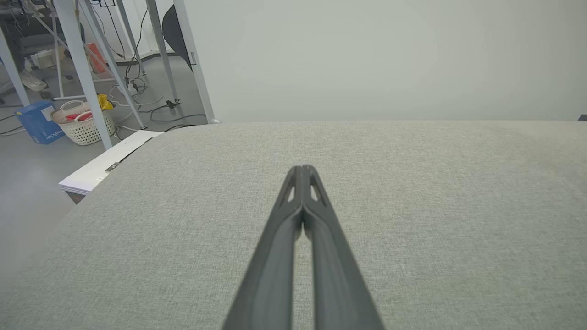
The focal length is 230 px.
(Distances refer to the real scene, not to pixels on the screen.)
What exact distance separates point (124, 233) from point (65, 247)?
0.073 metres

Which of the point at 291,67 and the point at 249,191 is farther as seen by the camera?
the point at 291,67

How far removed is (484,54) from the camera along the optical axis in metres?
0.545

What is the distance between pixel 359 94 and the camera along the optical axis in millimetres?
648

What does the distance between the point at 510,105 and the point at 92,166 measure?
1.301 metres

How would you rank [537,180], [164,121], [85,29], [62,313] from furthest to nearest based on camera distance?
[85,29], [164,121], [537,180], [62,313]

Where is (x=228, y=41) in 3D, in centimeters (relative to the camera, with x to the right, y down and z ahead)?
(-17.5, -31.6, 60.3)

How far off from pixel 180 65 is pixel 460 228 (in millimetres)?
2771

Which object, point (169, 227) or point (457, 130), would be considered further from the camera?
point (457, 130)

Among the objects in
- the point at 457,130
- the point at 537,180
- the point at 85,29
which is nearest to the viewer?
the point at 537,180

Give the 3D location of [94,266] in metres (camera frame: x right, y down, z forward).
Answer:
(-0.214, 0.118, 0.230)

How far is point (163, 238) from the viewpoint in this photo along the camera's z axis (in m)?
0.252

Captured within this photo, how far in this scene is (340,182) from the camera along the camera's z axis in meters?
0.301

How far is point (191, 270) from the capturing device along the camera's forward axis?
8.71 inches

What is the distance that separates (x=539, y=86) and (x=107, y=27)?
310.7 cm

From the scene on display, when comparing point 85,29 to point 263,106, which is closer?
point 263,106

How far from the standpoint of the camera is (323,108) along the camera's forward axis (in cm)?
68.7

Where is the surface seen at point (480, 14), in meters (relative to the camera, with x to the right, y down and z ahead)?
(0.439, -0.333, 0.498)

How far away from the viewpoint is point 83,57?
32.16 inches

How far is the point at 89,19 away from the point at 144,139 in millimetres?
713

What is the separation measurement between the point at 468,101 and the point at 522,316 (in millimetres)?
617

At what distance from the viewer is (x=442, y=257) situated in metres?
0.214

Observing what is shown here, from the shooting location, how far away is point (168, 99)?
5.415ft
